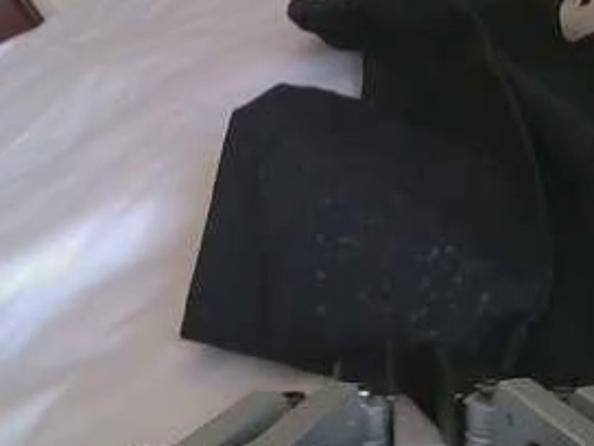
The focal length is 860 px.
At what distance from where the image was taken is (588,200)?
0.236 metres

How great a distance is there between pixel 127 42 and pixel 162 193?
17.09 inches

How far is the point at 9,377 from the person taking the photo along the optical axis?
36.9 centimetres

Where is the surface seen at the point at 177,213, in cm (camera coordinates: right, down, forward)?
(-5.5, -0.5, 41.0)

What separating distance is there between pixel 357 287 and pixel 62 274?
8.50 inches

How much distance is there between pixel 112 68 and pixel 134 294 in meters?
0.414

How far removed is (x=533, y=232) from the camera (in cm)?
24.0

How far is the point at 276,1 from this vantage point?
680 mm

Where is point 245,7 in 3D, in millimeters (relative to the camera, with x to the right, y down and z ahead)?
(-42, -180, 719)

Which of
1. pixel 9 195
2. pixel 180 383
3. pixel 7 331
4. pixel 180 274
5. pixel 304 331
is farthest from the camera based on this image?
pixel 9 195

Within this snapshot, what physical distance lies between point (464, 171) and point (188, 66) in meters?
0.404

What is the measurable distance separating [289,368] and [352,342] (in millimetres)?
29

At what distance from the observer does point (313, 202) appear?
0.894 feet

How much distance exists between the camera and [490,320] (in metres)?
0.233

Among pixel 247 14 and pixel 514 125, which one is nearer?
pixel 514 125

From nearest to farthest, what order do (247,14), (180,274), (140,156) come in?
(180,274) < (140,156) < (247,14)

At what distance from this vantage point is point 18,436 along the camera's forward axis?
0.323 m

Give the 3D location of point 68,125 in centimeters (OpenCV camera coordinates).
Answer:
(-17.5, -7.6, 67.9)

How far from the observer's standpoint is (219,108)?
49.8 centimetres

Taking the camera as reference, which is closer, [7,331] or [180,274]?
[180,274]

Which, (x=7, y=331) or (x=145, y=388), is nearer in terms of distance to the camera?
(x=145, y=388)

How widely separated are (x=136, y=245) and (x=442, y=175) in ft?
0.607

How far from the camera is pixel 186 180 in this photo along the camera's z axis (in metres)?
0.431
